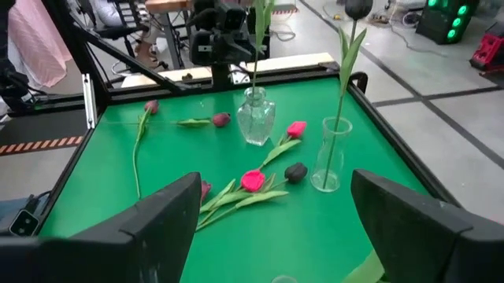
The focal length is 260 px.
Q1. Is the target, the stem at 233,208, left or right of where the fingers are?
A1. Left

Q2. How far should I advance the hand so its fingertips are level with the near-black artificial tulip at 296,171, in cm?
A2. About 33.9 centimeters

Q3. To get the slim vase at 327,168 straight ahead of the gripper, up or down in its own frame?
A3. Down

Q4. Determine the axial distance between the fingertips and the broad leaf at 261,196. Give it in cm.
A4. About 30.5 centimeters

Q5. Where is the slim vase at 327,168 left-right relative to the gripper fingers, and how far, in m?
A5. Right: 0.125 meters

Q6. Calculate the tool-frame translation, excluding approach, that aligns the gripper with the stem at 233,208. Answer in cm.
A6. Left: 4.3 centimeters, down: 22.4 centimeters

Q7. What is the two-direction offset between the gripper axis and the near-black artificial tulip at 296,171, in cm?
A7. Right: 7.6 centimeters, down: 17.3 centimeters

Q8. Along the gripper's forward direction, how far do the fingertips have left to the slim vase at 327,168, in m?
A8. About 0.310 meters

